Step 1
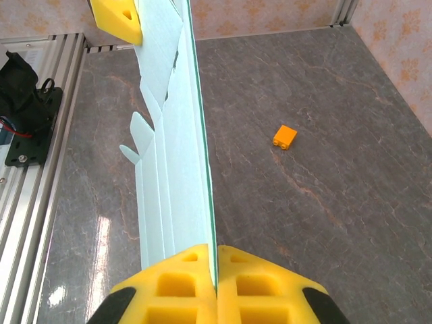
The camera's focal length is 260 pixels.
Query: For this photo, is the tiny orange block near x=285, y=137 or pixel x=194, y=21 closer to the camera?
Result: the tiny orange block near x=285, y=137
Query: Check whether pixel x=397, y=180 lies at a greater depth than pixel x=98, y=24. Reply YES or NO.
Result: YES
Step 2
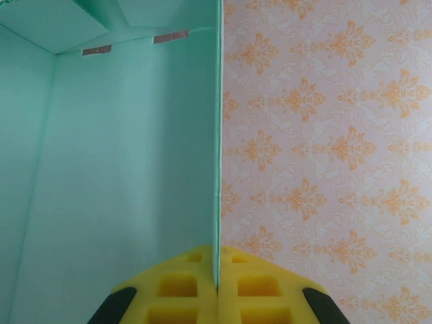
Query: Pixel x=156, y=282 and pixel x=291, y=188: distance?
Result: 33.8 centimetres
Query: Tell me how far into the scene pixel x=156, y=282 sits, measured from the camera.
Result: 6.8 centimetres
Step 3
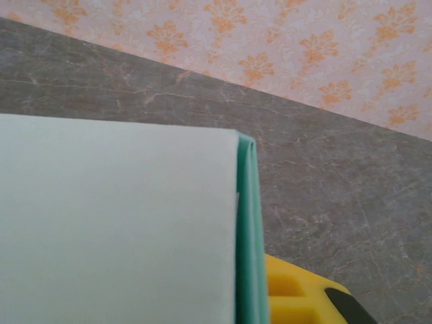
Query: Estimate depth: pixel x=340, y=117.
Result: 47.5 centimetres
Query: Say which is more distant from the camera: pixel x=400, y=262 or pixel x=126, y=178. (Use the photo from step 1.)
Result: pixel x=126, y=178
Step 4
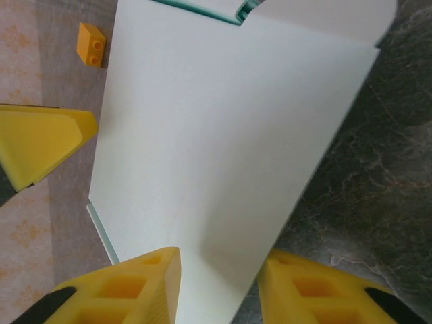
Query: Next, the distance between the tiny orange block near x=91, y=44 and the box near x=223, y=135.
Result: 23.5 centimetres
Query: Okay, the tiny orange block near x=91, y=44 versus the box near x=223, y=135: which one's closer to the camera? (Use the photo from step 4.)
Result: the box
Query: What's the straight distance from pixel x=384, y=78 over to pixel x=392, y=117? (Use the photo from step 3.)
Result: 10.0 centimetres
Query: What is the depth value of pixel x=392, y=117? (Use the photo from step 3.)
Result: 48.1 centimetres
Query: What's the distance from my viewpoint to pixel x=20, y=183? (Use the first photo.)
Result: 47.2 centimetres
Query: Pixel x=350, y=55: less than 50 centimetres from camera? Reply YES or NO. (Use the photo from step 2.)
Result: YES
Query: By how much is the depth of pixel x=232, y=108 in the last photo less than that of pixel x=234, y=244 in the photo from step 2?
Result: 31.9 centimetres
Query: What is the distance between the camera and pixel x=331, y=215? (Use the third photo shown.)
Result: 34.8 centimetres
